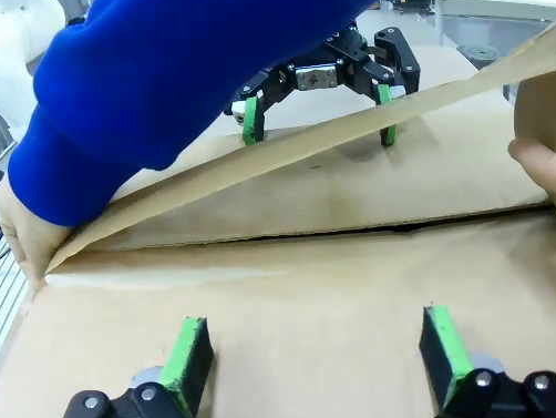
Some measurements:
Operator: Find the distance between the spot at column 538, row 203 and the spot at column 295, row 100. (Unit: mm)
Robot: Straight-line distance, the spot at column 538, row 203 to the spot at column 295, row 100: 424 millimetres.
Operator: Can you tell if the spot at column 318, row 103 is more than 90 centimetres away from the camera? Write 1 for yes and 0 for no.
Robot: 0
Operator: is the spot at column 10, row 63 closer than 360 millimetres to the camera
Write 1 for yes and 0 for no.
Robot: 0
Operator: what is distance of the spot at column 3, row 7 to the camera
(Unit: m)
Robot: In camera coordinates, the spot at column 3, row 7 has a depth of 0.473 metres.
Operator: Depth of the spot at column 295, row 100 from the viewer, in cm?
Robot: The depth of the spot at column 295, row 100 is 58.3 centimetres.
